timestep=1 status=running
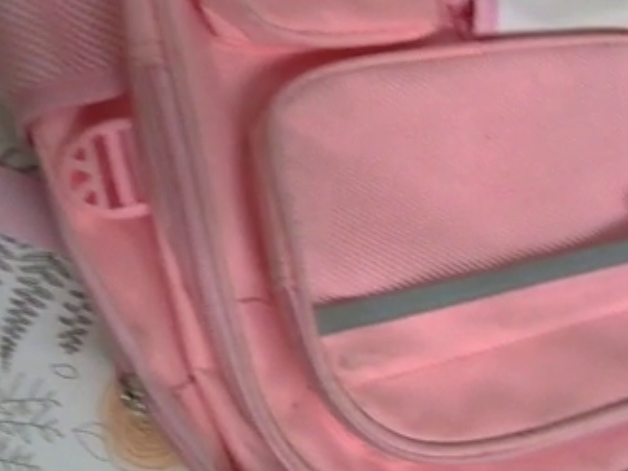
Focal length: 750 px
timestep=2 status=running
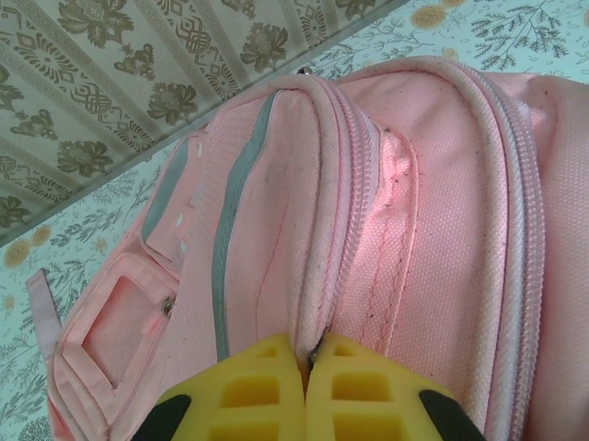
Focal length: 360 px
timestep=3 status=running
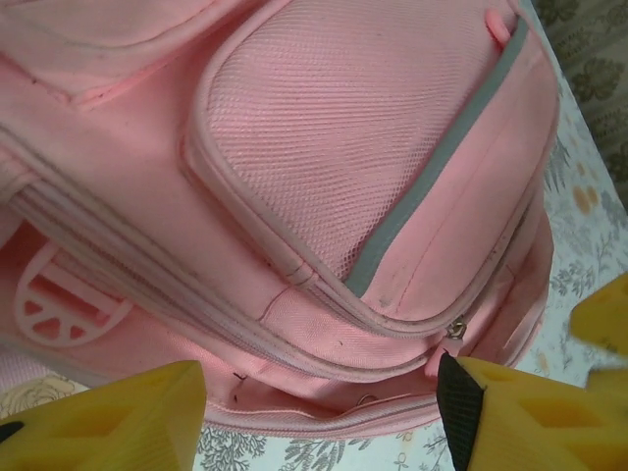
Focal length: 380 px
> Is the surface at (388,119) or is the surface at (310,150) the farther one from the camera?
surface at (388,119)
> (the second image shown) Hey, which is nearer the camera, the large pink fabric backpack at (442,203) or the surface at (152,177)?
large pink fabric backpack at (442,203)
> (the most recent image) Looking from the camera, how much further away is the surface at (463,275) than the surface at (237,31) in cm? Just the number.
4.5
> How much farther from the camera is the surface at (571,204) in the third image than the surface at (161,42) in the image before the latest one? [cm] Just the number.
6.2
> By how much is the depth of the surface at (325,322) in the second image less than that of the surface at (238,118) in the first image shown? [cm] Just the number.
17.1
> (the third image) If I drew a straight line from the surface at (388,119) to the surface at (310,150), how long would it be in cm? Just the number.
4.3
